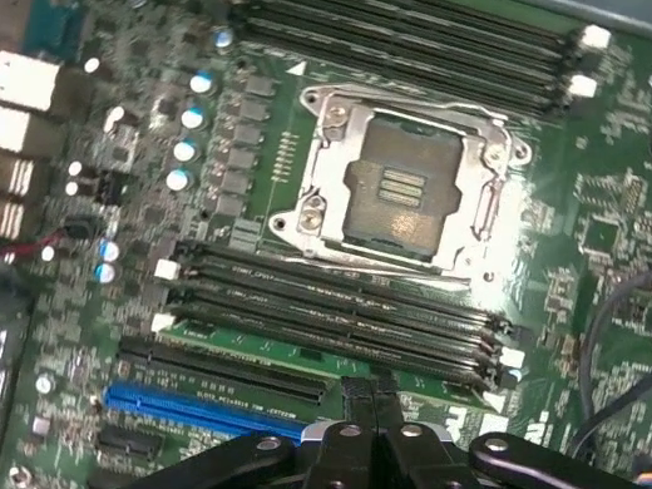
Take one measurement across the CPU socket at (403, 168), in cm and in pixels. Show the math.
Physical size ≈ 7.4 cm
Endpoints: (387, 268), (415, 99)
Apparent size = √((415 − 387)² + (268 − 99)²) = 171 px
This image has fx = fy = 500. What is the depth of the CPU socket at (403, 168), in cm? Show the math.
Depth = focal length × physical size / apparent size = 500 × 7.4 / 171 = 21.6 cm
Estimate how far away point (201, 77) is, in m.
0.203
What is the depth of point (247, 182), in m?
0.208
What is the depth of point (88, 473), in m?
0.218
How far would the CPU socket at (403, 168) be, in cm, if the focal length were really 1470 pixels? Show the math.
Depth = focal length × physical size / apparent size = 1470 × 7.4 / 171 = 63.6 cm
